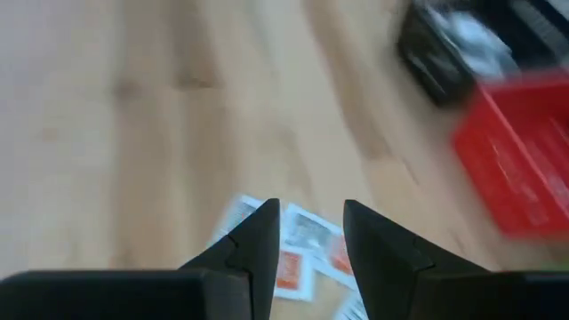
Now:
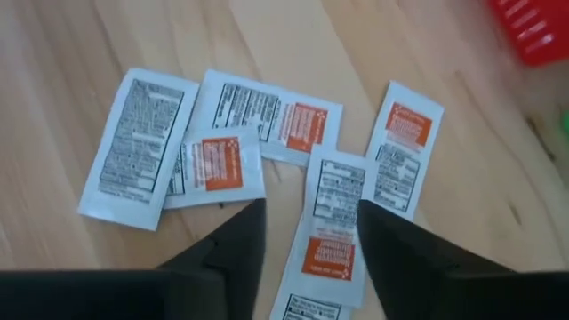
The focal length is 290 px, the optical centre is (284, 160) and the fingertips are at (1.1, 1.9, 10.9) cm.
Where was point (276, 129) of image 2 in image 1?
[327, 252]
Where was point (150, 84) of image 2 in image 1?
[251, 206]
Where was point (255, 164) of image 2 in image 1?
[309, 275]
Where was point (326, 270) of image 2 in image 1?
out of view
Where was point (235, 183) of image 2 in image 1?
[293, 286]
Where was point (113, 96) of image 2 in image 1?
[226, 211]
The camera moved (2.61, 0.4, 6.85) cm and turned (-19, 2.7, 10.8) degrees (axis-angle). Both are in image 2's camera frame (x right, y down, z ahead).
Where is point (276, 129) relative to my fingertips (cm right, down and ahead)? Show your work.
Same point in image 1: (327, 252)
Lens distortion: small
Without the rotation = (327, 252) rotated by (19, -2.7, -10.8) degrees = (318, 145)
Shift in x = 318 − 276 = 42 px
Pixels from centre = 318 − 284 = 34 px
Depth = (focal length × move right − pixels from centre × move ahead) ÷ shift = (290 × 2.61 − 34 × 6.85) ÷ 42 = (756.9 − 232.9) ÷ 42 = 524 ÷ 42 = 12.5 cm
Right of the camera = (x − centre x) × depth ÷ focal length = (276 − 284) × 12.5 ÷ 290 = -0.3 cm
Down from the camera = (y − centre y) × depth ÷ focal length = (129 − 160) × 12.5 ÷ 290 = -1.3 cm
Offset = (right, down, depth) − fingertips = (-0.3, -1.3, 12.5) − (1.1, 1.9, 10.9) = (-1.4, -3.2, 1.6) cm
Is that point where the fingertips would close? no
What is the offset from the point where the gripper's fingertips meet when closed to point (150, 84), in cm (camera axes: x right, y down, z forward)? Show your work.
Same point in image 1: (251, 206)
Lens distortion: small
Without the rotation = (251, 206) rotated by (19, -2.7, -10.8) degrees = (237, 116)
Shift in x = 237 − 150 = 87 px
Pixels from centre = 237 − 284 = -47 px
Depth = (focal length × move right − pixels from centre × move ahead) ÷ shift = (290 × 2.61 − (-47) × 6.85) ÷ 87 = (756.9 − (-321.95)) ÷ 87 = 1078.85 ÷ 87 = 12.4 cm
Right of the camera = (x − centre x) × depth ÷ focal length = (150 − 284) × 12.4 ÷ 290 = -5.7 cm
Down from the camera = (y − centre y) × depth ÷ focal length = (84 − 160) × 12.4 ÷ 290 = -3.2 cm
Offset = (right, down, depth) − fingertips = (-5.7, -3.2, 12.4) − (1.1, 1.9, 10.9) = (-6.8, -5.1, 1.5) cm
Is that point where the fingertips would close? no
